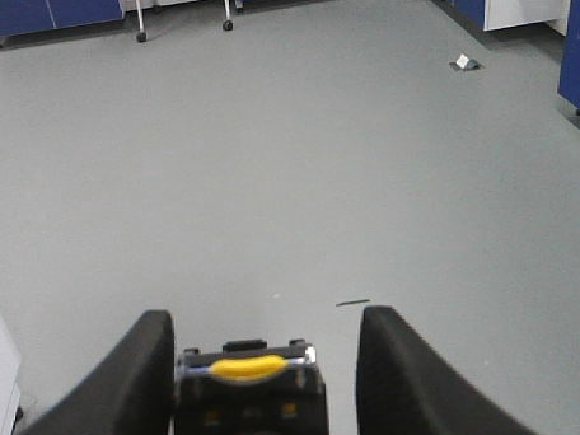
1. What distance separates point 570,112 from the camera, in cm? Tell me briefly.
Point 570,112 lies at roughly 230.2 centimeters from the camera.
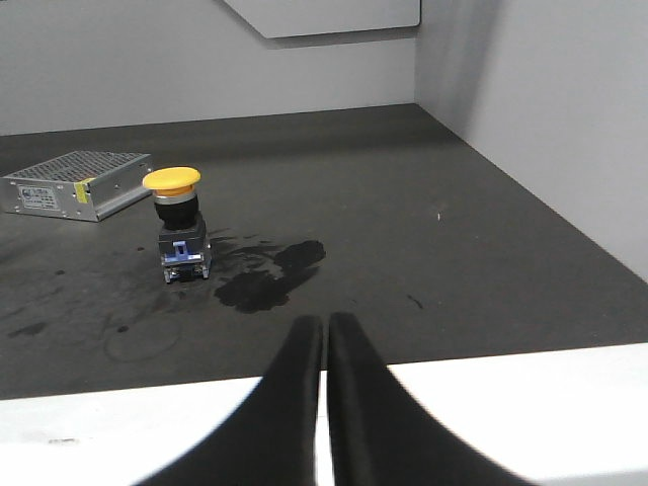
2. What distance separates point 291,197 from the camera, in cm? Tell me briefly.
Point 291,197 lies at roughly 51.0 centimeters from the camera.
